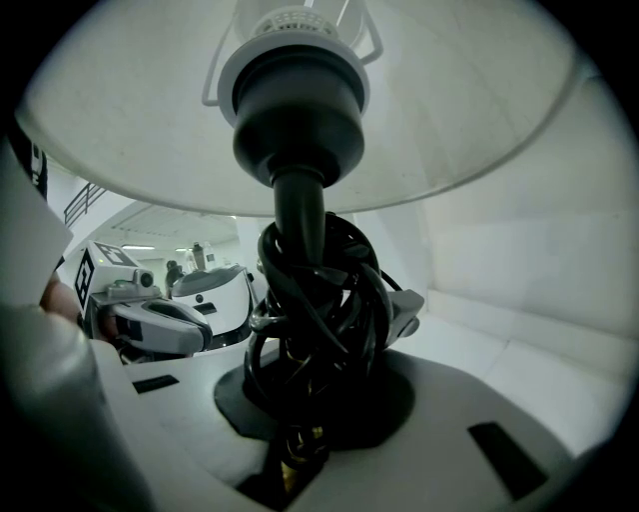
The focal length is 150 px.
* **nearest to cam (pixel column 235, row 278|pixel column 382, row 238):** pixel column 382, row 238
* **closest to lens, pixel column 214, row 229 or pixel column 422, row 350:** pixel column 422, row 350
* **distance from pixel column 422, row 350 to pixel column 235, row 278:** 1075 millimetres
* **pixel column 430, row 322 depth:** 384 millimetres
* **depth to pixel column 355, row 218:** 367 millimetres
